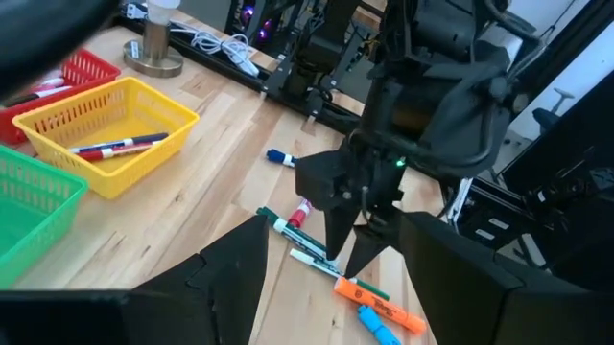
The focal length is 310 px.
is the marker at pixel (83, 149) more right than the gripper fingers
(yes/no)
no
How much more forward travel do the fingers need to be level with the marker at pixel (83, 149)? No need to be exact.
25 cm
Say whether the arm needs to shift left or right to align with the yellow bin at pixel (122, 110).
left
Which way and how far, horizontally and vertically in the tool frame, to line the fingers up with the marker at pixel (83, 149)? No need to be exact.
27 cm to the left, then 4 cm down
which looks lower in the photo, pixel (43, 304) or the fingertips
pixel (43, 304)
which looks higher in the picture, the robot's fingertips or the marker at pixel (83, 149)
the marker at pixel (83, 149)
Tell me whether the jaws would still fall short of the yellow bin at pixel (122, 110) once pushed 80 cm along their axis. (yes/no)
no
